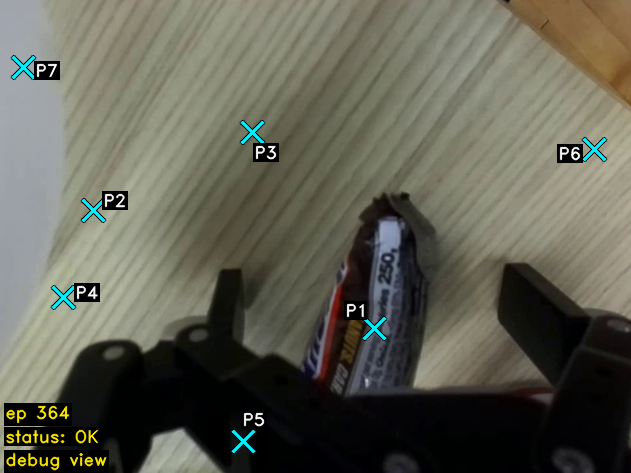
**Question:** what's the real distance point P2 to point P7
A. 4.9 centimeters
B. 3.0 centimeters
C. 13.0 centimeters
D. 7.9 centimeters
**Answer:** A

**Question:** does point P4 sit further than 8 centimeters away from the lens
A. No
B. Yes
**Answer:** B

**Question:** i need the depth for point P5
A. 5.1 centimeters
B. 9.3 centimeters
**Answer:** B

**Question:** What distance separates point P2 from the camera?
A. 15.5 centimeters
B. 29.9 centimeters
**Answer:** A

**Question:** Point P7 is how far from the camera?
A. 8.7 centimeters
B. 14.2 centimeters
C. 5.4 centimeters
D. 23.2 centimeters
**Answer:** B

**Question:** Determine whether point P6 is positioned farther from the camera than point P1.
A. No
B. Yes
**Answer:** B

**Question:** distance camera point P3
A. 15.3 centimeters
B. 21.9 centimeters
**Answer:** A

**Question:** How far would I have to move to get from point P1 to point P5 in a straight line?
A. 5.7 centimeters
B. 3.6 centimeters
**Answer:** A

